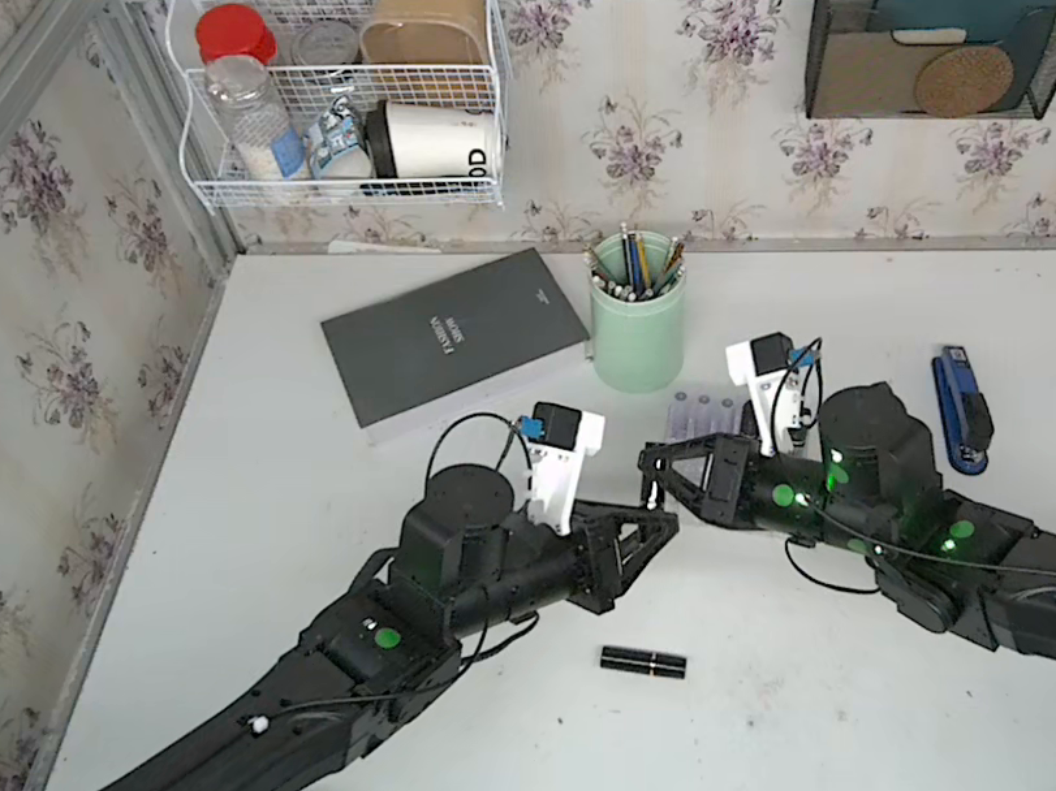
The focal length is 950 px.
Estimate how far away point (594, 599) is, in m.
0.664
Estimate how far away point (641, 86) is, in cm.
110.3
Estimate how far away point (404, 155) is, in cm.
93.2
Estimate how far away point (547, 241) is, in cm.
126.6
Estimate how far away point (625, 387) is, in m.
1.065
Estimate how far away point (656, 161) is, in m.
1.182
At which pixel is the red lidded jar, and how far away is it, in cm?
(223, 30), 93.3 cm
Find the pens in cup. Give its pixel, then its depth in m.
(625, 273), 1.041 m
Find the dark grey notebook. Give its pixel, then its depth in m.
(396, 353), 1.072 m
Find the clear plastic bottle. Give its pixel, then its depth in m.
(251, 109), 0.878 m
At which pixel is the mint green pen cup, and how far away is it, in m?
(637, 280), 1.061 m
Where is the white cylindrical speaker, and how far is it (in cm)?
(409, 138), 94.6 cm
